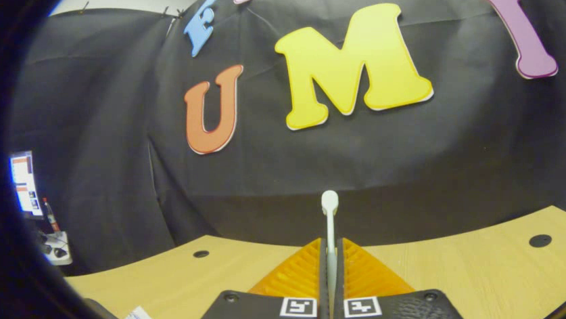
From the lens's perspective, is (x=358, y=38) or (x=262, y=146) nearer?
(x=358, y=38)

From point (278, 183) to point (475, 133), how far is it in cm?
47.2

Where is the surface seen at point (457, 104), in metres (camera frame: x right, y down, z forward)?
(0.341, -0.123, 0.316)

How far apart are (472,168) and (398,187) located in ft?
0.541

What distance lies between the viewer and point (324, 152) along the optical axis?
48.3 centimetres

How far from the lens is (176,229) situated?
2.807 feet

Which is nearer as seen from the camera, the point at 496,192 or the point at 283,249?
the point at 496,192

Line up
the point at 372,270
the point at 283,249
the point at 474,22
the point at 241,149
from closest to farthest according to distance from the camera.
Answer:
the point at 372,270
the point at 474,22
the point at 283,249
the point at 241,149

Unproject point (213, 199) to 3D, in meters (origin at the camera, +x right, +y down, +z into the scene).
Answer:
(-0.232, 0.147, 0.677)

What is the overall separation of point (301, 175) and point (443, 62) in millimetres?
442

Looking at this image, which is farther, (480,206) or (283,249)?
(283,249)

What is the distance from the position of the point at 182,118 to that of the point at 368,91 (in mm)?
713

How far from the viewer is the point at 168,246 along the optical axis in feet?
2.745

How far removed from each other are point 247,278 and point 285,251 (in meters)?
0.142

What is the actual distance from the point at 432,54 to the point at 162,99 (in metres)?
1.054

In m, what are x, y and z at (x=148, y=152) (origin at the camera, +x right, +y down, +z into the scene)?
(-0.653, -0.024, 0.892)

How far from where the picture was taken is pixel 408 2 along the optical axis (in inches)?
13.43

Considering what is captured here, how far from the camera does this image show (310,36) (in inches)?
19.84

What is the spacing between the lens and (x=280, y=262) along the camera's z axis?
0.469 metres

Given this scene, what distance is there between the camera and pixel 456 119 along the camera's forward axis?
319 mm

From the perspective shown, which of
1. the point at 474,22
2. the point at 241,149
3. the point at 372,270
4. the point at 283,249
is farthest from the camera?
the point at 241,149

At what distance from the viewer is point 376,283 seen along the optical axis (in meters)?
0.080

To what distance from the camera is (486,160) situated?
28.7 cm
